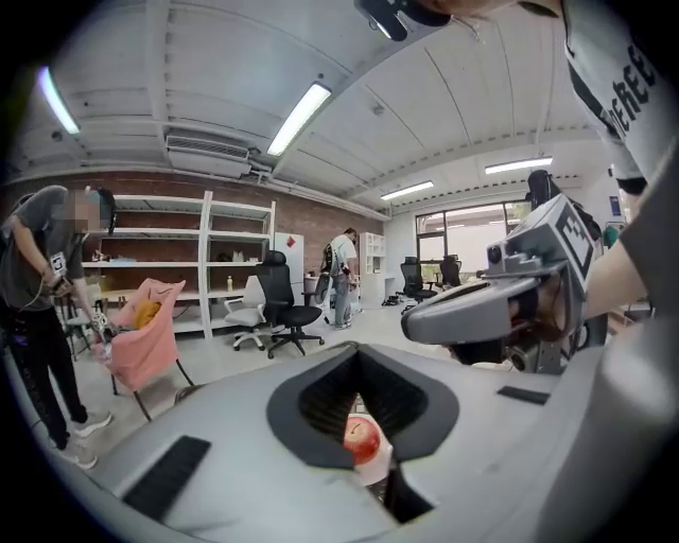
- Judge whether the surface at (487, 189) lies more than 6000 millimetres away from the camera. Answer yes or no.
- No
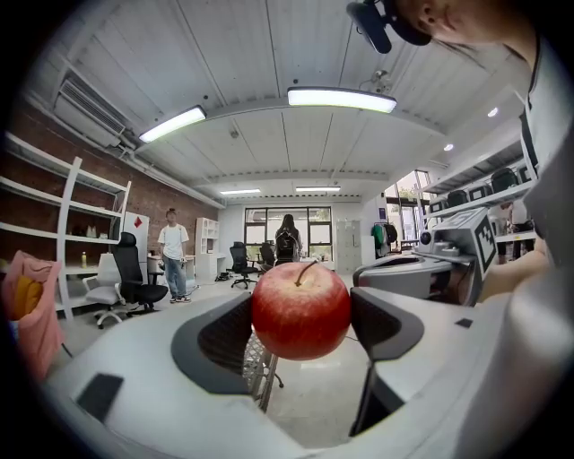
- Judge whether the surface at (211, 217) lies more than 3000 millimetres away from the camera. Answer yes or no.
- Yes
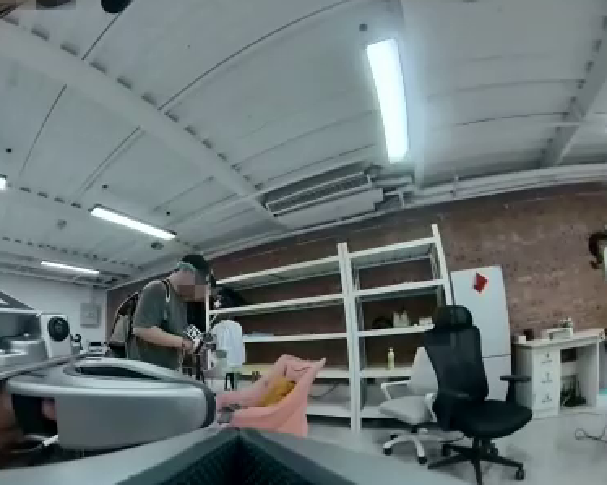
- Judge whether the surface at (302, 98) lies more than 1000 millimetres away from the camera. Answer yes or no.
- Yes
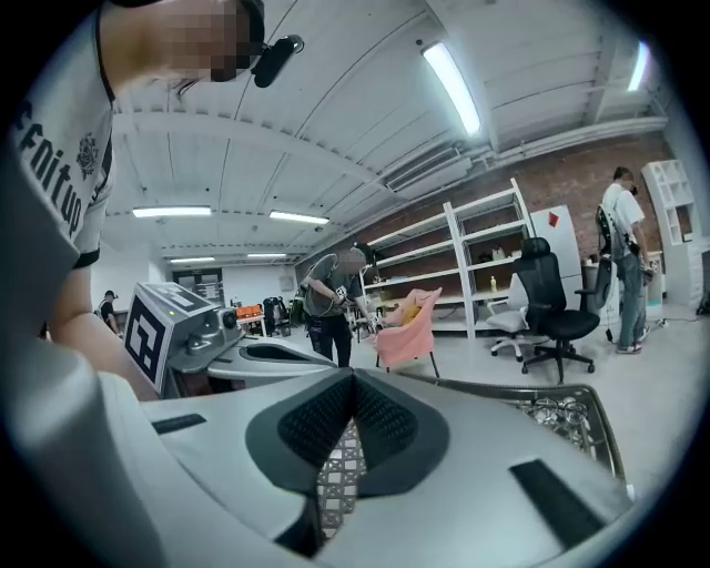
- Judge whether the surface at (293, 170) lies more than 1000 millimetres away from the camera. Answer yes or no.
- Yes
